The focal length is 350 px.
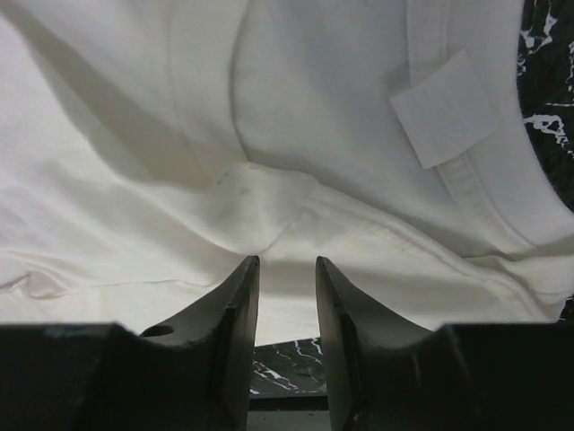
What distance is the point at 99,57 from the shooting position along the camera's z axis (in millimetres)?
123

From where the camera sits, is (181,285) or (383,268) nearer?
(383,268)

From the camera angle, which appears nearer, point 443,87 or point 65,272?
point 443,87

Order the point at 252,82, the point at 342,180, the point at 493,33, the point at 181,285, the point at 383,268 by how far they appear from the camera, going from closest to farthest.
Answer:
the point at 493,33 < the point at 252,82 < the point at 342,180 < the point at 383,268 < the point at 181,285

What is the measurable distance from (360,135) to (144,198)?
106 mm

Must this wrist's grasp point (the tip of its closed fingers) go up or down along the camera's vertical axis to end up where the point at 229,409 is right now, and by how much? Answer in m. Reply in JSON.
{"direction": "down", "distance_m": 0.023}

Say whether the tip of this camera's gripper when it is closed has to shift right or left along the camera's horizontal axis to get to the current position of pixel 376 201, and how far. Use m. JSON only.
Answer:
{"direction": "right", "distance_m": 0.037}

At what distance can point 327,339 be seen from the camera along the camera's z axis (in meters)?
0.11

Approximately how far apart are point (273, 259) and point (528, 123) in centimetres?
11.7

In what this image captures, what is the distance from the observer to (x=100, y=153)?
0.496 ft

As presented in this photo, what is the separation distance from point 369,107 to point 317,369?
225 millimetres

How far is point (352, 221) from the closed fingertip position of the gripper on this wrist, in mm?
34

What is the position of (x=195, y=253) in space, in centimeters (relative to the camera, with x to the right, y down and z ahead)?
(-4.9, 1.8, 18.1)

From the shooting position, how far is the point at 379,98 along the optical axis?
11.6 cm

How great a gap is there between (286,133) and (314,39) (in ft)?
0.11

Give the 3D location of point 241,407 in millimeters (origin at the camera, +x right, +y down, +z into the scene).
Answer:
(-14, 53, 99)

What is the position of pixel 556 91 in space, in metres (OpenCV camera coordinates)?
(0.082, -0.039, 0.107)

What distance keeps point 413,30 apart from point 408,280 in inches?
4.44

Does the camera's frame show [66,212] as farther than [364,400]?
Yes

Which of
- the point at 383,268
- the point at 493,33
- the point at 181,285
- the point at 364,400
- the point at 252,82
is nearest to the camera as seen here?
the point at 364,400

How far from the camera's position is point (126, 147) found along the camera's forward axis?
0.490 feet

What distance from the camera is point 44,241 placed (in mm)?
205

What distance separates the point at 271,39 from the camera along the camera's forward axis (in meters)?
0.11

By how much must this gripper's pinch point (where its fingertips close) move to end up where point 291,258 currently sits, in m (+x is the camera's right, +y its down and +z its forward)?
(0.002, 0.000, 0.024)

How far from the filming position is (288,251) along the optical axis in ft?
0.56

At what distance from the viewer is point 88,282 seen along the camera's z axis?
23.1 cm

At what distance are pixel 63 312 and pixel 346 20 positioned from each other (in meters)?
0.28
